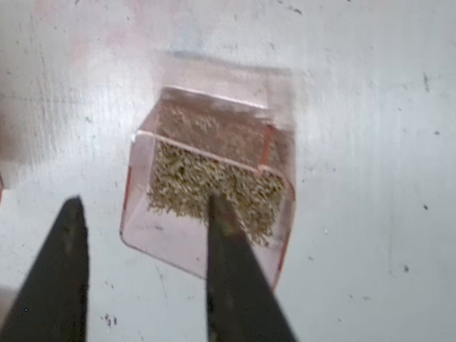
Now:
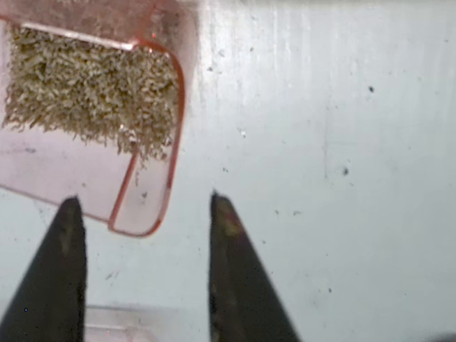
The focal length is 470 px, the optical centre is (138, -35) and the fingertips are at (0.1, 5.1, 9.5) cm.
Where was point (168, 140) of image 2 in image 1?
[269, 232]
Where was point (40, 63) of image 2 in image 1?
[180, 167]
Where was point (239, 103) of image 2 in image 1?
[323, 208]
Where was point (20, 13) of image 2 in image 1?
[169, 132]
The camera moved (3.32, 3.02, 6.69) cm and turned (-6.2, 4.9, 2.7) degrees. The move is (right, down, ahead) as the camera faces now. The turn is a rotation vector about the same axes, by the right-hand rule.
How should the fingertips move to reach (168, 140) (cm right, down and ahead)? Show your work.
Match in image 1: (269, 232)
Lens distortion: small
Corrected for the turn = (269, 232) rotated by (6.2, -4.9, -2.7) degrees = (231, 159)
Parallax in x = 231 − 168 = 63 px
Pixels from centre = 231 − 138 = 93 px
Depth = (focal length × move right − pixels from centre × move ahead) ÷ parallax = (470 × 3.32 − 93 × 6.69) ÷ 63 = (1560.4 − 622.17) ÷ 63 = 938.23 ÷ 63 = 14.9 cm
Right of the camera ≈ 1.0 cm
Down from the camera ≈ 5.2 cm
From the fingertips = (right, down, depth) − fingertips = (1.0, 5.2, 14.9) − (0.1, 5.1, 9.5) = (0.9, 0.1, 5.4) cm
Between the fingers? no
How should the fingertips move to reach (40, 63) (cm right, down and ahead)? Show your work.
Match in image 1: (180, 167)
Lens distortion: small
Corrected for the turn = (180, 167) rotated by (6.2, -4.9, -2.7) degrees = (147, 107)
Parallax in x = 147 − 40 = 107 px
Pixels from centre = 147 − 138 = 9 px
Depth = (focal length × move right − pixels from centre × move ahead) ÷ parallax = (470 × 3.32 − 9 × 6.69) ÷ 107 = (1560.4 − 60.21) ÷ 107 = 1500.19 ÷ 107 = 14.0 cm
Right of the camera ≈ -2.9 cm
Down from the camera ≈ 2.7 cm
From the fingertips = (right, down, depth) − fingertips = (-2.9, 2.7, 14.0) − (0.1, 5.1, 9.5) = (-3.0, -2.4, 4.5) cm
Between the fingers? no
